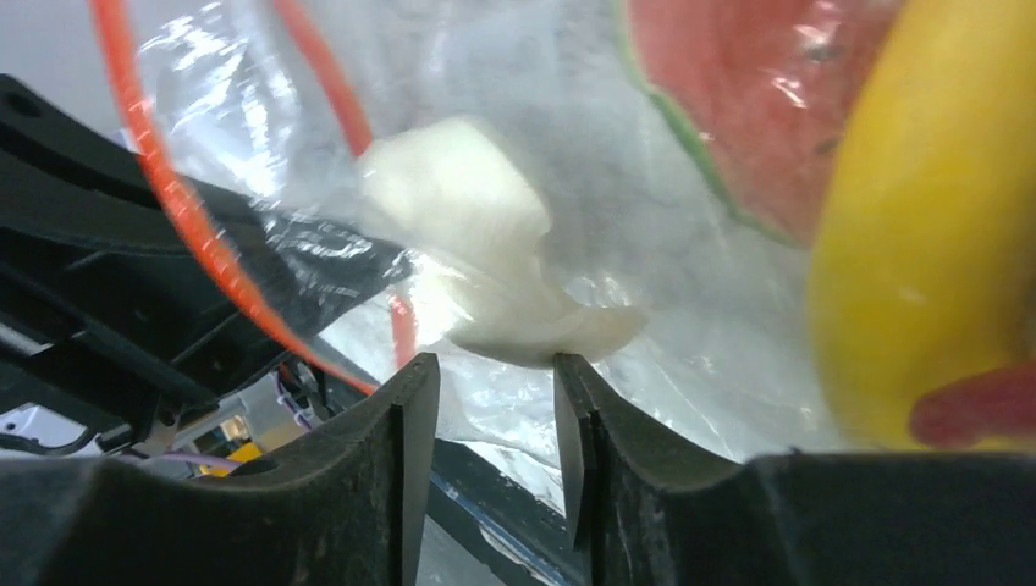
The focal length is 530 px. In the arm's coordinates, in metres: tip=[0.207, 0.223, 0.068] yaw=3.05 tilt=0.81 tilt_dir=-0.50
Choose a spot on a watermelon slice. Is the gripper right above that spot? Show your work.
Watermelon slice: pixel (721, 39)
Where the gripper would land: (519, 347)
Gap right in the image ≈ 0.026 m
Gap up in the image ≈ 0.081 m
Image right, in the arm's axes = (cos(yaw), sin(yaw)) = (cos(3.05), sin(3.05)) = (-0.996, 0.091)
Image up, in the arm's axes = (-sin(yaw), cos(yaw)) = (-0.091, -0.996)
Move = gap right × image right + gap up × image up = 0.026 × (-0.996, 0.091) + 0.081 × (-0.091, -0.996) = (-0.033, -0.078) m
Goal = tip + move = (0.207, 0.223) + (-0.033, -0.078) = (0.174, 0.145) m
Length of the move = √((-0.033)² + (-0.078)²) = 0.085 m
Lined up (within 0.02 m)? 0.085 ≥ 0.02, so no
